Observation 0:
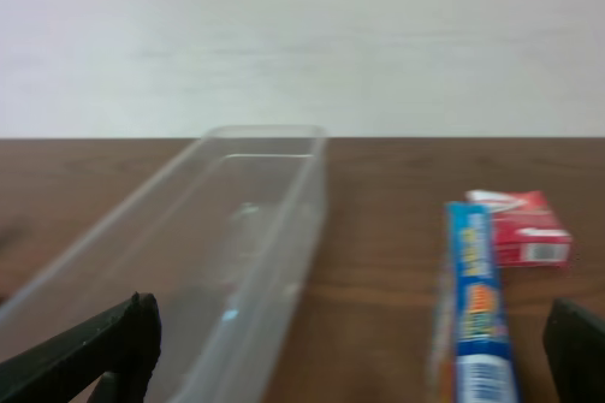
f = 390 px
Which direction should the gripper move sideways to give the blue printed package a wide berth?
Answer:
left
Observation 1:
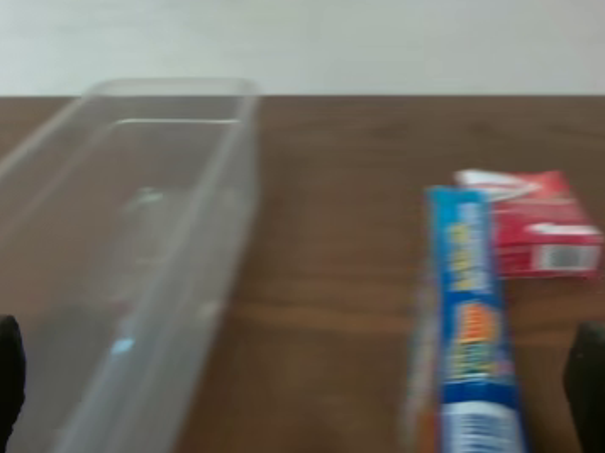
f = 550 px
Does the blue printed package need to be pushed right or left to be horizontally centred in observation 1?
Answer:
left
